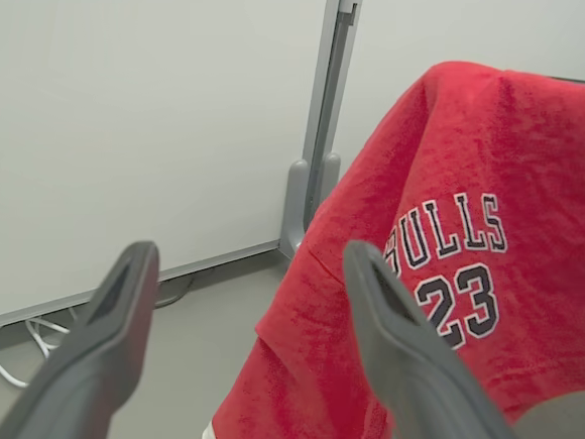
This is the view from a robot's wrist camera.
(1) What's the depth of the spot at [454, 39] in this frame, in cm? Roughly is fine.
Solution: About 96 centimeters
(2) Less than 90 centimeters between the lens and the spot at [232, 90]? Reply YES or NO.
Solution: YES
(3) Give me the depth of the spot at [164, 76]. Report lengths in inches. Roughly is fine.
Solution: About 26 inches
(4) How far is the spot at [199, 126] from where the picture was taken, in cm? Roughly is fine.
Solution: About 73 centimeters
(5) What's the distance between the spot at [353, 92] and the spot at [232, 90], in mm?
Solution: About 249 millimeters
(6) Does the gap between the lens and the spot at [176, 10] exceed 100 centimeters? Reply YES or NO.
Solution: NO
